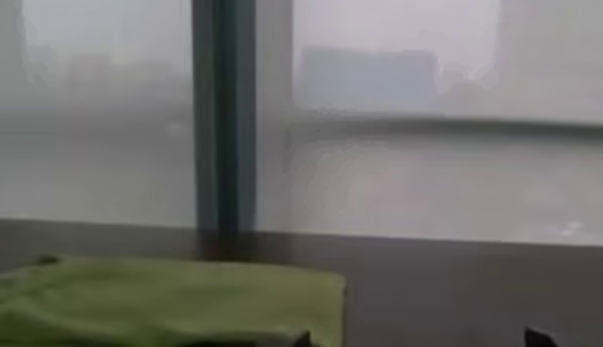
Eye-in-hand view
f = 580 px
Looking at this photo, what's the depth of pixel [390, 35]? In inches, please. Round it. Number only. 29
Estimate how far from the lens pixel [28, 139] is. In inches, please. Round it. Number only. 33
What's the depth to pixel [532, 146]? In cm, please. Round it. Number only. 73
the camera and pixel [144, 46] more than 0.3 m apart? yes
